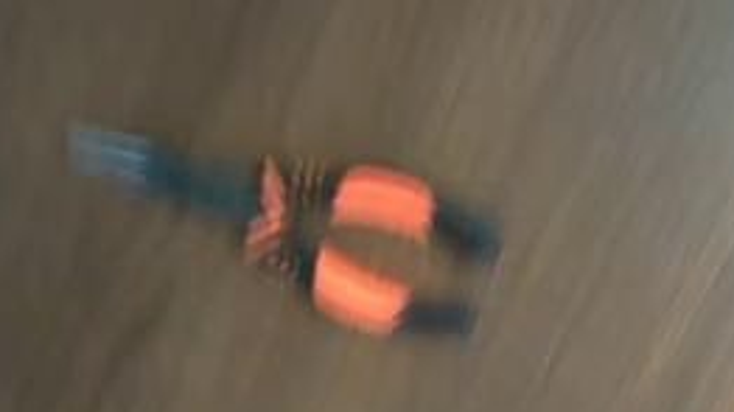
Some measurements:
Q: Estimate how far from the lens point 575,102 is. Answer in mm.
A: 334
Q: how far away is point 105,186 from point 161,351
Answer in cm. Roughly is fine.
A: 7
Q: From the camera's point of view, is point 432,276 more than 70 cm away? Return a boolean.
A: false
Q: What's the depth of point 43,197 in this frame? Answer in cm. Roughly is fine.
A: 39
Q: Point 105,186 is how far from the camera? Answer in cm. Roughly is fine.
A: 38
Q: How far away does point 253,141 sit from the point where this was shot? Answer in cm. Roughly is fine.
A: 36
